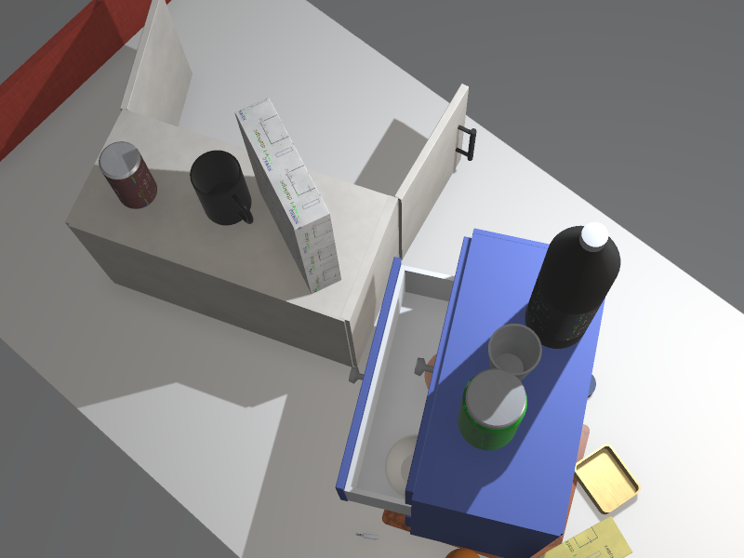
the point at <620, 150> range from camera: 282 centimeters
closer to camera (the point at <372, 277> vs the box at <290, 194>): the box at <290, 194>
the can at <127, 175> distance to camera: 157 centimeters
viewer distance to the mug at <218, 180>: 168 centimeters
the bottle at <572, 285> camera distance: 119 centimeters
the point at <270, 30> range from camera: 212 centimeters
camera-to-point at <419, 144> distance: 202 centimeters
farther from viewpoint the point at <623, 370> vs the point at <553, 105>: the point at <553, 105>
